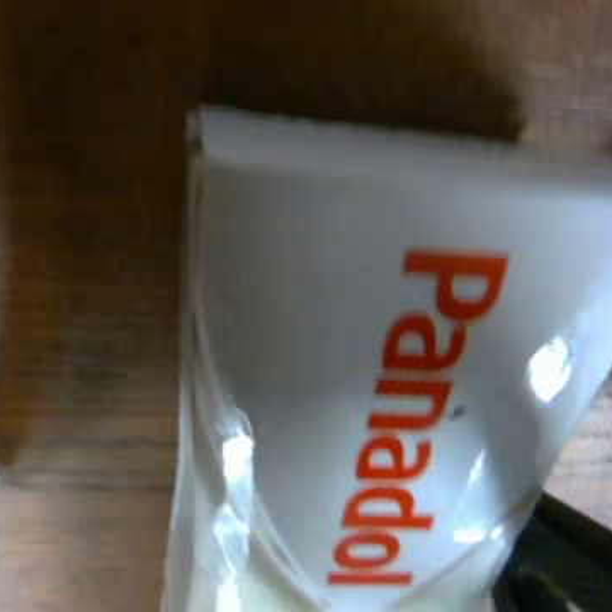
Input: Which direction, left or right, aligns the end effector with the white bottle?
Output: right
